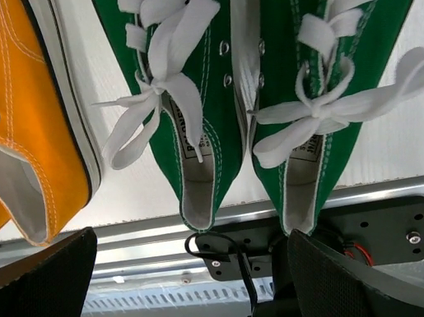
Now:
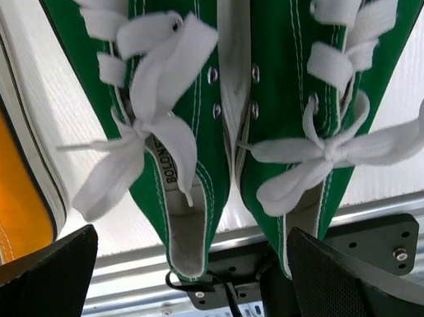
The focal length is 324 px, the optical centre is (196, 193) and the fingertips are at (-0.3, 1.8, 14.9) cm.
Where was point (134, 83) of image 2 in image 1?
[151, 47]
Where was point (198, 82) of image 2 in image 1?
[206, 50]
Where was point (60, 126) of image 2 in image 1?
[99, 97]
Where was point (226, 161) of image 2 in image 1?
[239, 130]
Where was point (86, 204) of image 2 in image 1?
[112, 151]
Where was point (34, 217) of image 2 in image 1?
[73, 173]
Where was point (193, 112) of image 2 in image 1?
[202, 75]
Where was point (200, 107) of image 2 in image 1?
[208, 72]
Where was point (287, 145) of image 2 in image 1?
[283, 108]
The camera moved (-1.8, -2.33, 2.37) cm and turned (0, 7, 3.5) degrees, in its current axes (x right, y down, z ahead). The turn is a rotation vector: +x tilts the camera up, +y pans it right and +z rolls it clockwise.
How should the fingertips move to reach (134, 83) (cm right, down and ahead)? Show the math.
Match in image 1: (151, 47)
Lens distortion: small
Corrected for the turn = (151, 47) rotated by (0, -7, -3.5) degrees = (101, 47)
Shift in y = 47 - 83 = -36 px
Pixels from centre = 47 - 193 = -146 px
Depth = (focal length * move down - pixels from centre * move ahead) / shift = (324 * (-2.33) - (-146) * 2.37) / (-36) = (-754.92 - (-346.02)) / (-36) = -408.9 / (-36) = 11.4 cm
Right of the camera = (x - centre x) * depth / focal length = (134 - 196) * 11.4 / 324 = -2.2 cm
Down from the camera = (y - centre y) * depth / focal length = (83 - 193) * 11.4 / 324 = -3.9 cm
From the fingertips = (right, down, depth) - fingertips = (-2.2, -3.9, 11.4) - (-0.3, 1.8, 14.9) = (-1.9, -5.7, -3.5) cm
Between the fingers? no
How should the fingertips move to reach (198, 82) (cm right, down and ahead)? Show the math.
Match in image 1: (206, 50)
Lens distortion: small
Corrected for the turn = (206, 50) rotated by (0, -7, -3.5) degrees = (158, 50)
Shift in x = 158 - 198 = -40 px
Pixels from centre = 158 - 196 = -38 px
Depth = (focal length * move right - pixels from centre * move ahead) / shift = (324 * (-1.8) - (-38) * 2.37) / (-40) = (-583.2 - (-90.06)) / (-40) = -493.14 / (-40) = 12.3 cm
Right of the camera = (x - centre x) * depth / focal length = (198 - 196) * 12.3 / 324 = 0.1 cm
Down from the camera = (y - centre y) * depth / focal length = (82 - 193) * 12.3 / 324 = -4.2 cm
From the fingertips = (right, down, depth) - fingertips = (0.1, -4.2, 12.3) - (-0.3, 1.8, 14.9) = (0.4, -6.0, -2.6) cm
Between the fingers? no
